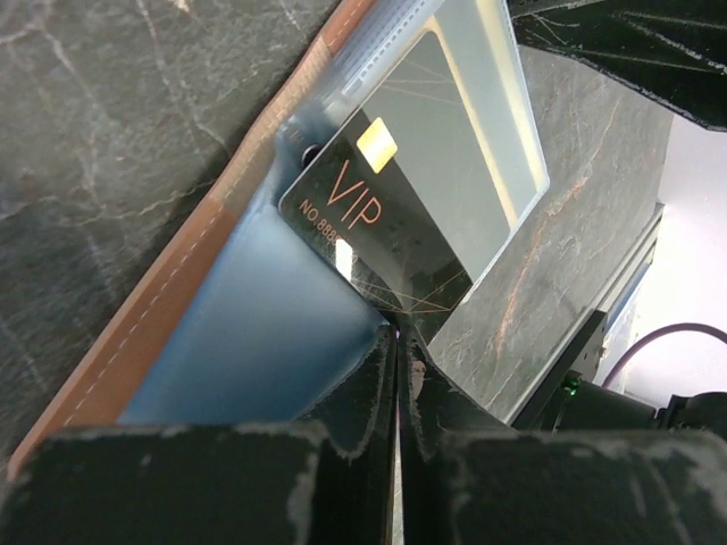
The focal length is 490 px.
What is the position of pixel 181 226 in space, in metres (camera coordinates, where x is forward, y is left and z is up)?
(0.098, 0.035, 0.009)

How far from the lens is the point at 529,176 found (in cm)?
17.0

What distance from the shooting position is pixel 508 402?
281 mm

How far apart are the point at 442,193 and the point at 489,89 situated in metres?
0.03

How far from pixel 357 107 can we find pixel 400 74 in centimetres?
1.4

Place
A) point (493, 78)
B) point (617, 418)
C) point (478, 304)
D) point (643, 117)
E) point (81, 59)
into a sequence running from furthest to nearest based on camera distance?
1. point (643, 117)
2. point (617, 418)
3. point (478, 304)
4. point (493, 78)
5. point (81, 59)

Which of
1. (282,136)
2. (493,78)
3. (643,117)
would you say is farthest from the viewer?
(643,117)

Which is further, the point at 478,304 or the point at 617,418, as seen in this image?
the point at 617,418

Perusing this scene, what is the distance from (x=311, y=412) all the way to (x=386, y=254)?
55 millimetres

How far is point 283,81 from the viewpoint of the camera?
106 mm

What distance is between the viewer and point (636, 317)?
0.55m

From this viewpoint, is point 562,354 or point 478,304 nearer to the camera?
point 478,304

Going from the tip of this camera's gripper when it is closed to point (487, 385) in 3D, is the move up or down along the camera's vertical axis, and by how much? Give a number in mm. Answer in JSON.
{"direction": "down", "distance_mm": 39}

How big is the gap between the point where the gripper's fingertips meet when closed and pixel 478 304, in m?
0.07

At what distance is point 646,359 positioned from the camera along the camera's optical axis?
613 mm

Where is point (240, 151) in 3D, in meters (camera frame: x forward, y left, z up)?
(0.100, 0.024, 0.024)

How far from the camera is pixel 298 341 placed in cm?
12.1

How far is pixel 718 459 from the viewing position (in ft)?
0.10

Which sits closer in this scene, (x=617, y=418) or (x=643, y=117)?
(x=617, y=418)

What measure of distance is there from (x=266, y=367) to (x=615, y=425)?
27.1cm

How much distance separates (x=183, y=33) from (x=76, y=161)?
2.9 cm

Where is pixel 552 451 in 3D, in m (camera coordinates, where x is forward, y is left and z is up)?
(0.031, -0.012, -0.012)

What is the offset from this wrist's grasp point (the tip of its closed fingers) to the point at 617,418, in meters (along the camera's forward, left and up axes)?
(0.154, -0.153, -0.075)

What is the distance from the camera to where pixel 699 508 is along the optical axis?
0.03 meters

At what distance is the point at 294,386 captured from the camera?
0.406 ft

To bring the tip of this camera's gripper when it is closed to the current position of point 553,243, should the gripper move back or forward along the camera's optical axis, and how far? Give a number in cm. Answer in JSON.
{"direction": "forward", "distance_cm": 11.8}
